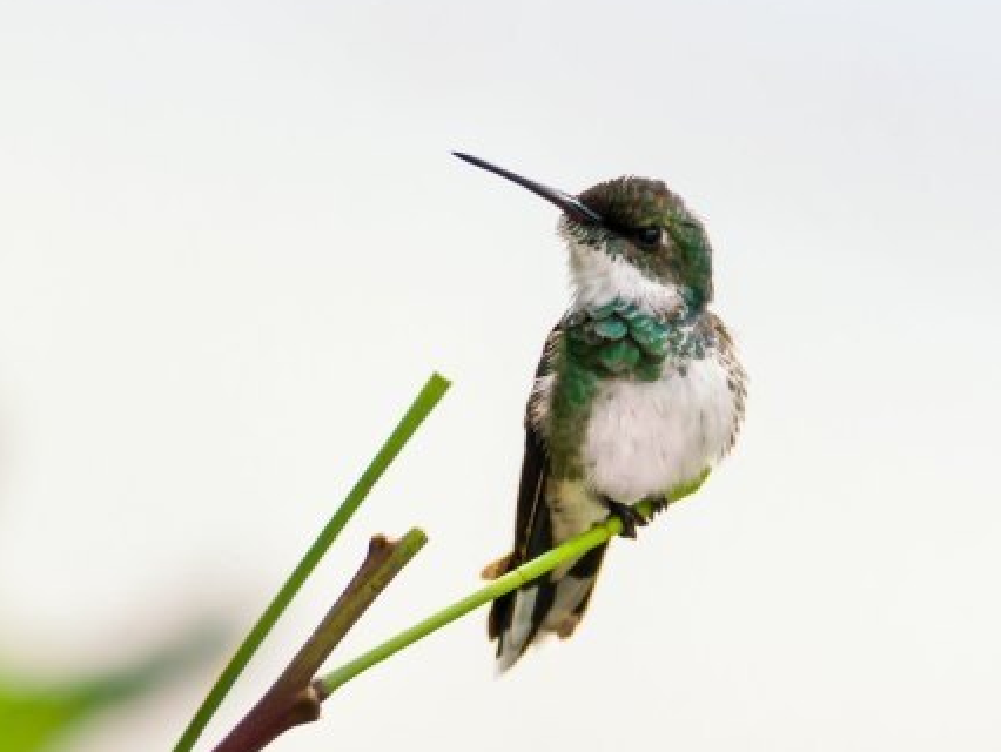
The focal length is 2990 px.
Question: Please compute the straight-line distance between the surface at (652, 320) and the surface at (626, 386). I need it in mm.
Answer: The segment joining the surface at (652, 320) and the surface at (626, 386) has a length of 15 mm.

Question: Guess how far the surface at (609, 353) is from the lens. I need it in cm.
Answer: From the viewpoint of this photo, the surface at (609, 353) is 42.3 cm away.

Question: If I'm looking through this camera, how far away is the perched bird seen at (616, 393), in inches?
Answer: In this image, the depth of the perched bird seen at (616, 393) is roughly 16.4 in.

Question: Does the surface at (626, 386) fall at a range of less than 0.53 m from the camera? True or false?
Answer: True

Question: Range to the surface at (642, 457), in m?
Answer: Relative to the camera, the surface at (642, 457) sits at a depth of 0.396 m.

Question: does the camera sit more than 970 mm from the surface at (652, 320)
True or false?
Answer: False

